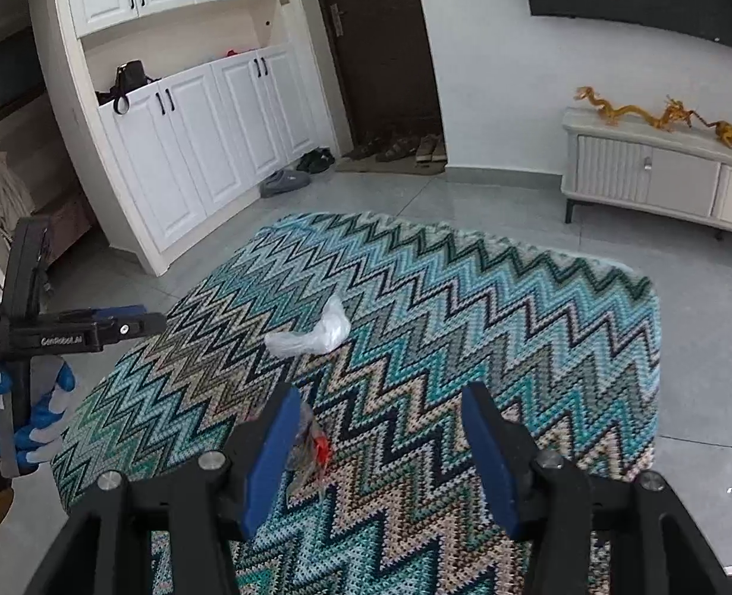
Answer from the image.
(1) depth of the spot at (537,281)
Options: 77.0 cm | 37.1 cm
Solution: 37.1 cm
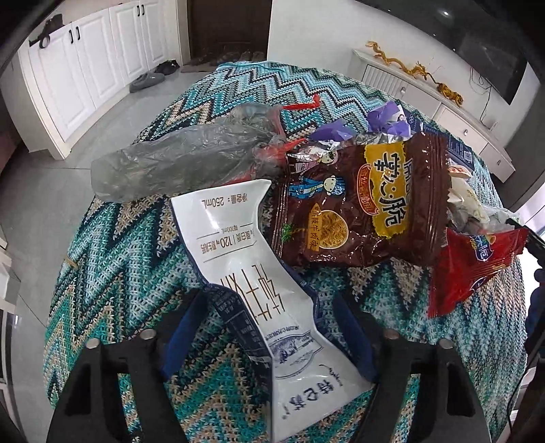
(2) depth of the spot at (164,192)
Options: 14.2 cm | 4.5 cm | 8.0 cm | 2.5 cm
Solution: 14.2 cm
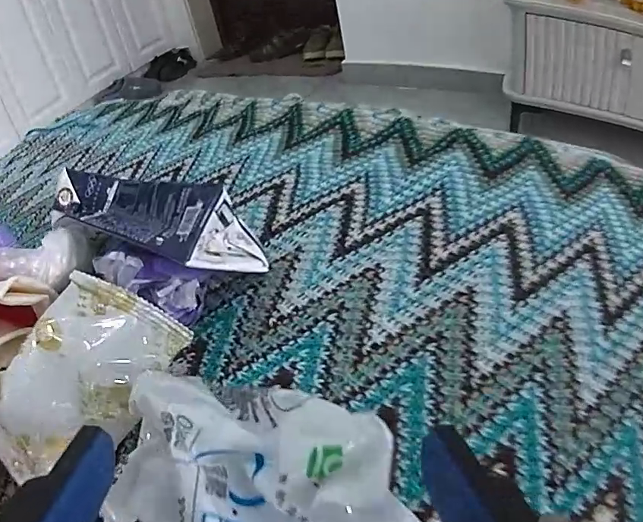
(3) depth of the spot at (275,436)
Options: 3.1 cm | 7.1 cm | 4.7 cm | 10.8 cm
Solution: 10.8 cm
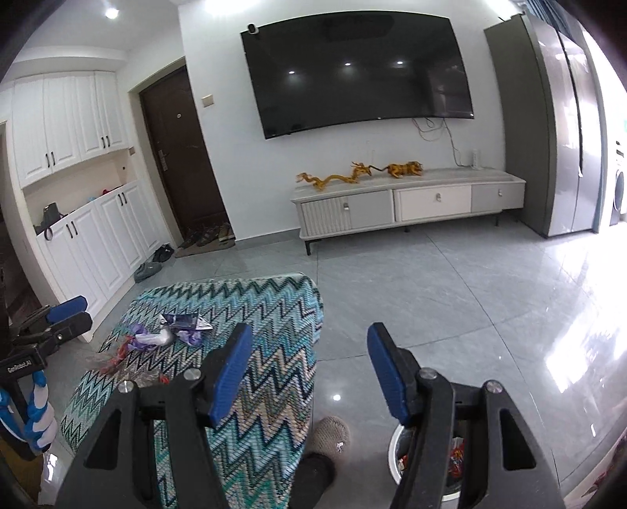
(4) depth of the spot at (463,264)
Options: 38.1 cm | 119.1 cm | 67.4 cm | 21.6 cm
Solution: 119.1 cm
